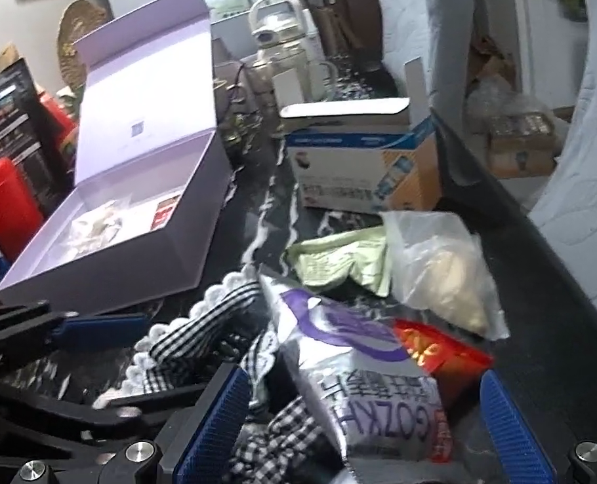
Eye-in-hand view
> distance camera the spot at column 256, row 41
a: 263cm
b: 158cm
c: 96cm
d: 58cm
d
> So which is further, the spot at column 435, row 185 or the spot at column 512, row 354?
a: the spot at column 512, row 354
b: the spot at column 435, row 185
b
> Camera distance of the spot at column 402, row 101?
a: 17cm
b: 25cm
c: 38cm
b
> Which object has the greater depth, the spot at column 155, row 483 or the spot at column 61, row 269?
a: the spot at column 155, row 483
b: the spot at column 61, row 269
b
